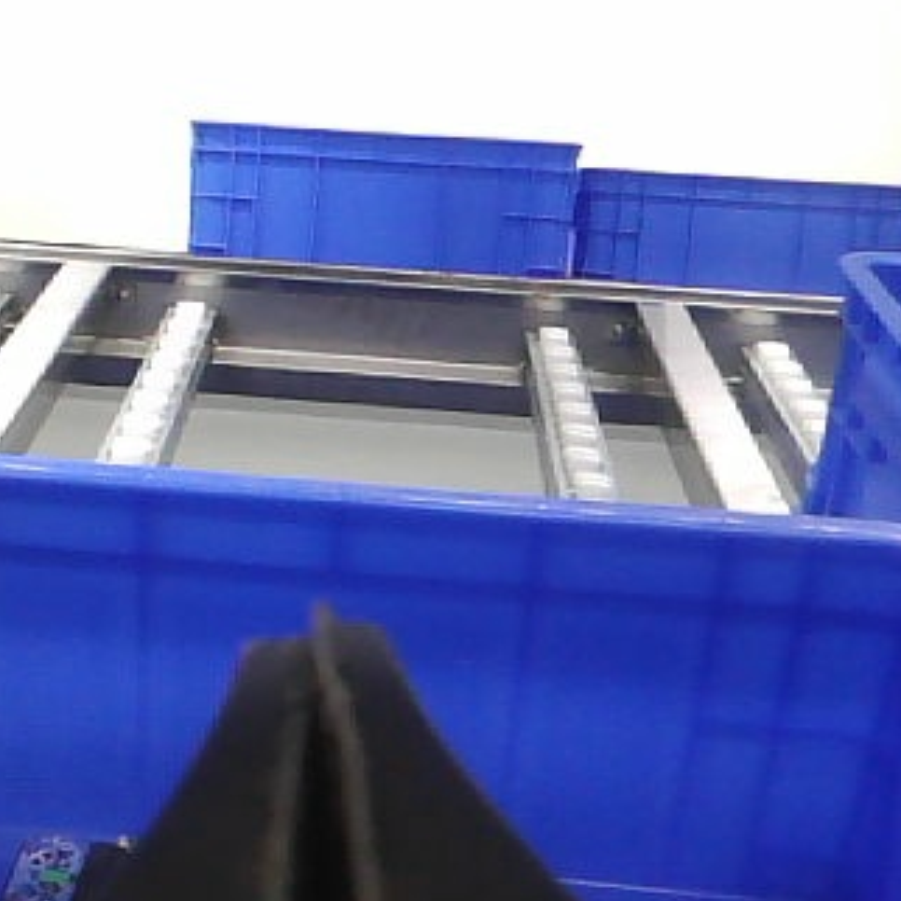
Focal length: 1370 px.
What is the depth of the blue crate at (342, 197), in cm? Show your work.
Physical span: about 42.4 cm
Opposite edges: (190, 188), (573, 211)
Apparent span = sqrt((573 - 190)^2 + (211 - 188)^2) = 384 px
Depth = focal length * physical span / apparent span = 1370 * 42.4 / 384 = 151.3 cm
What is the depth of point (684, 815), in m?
0.517
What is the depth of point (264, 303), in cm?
117.4
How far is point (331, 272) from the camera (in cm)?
118.6
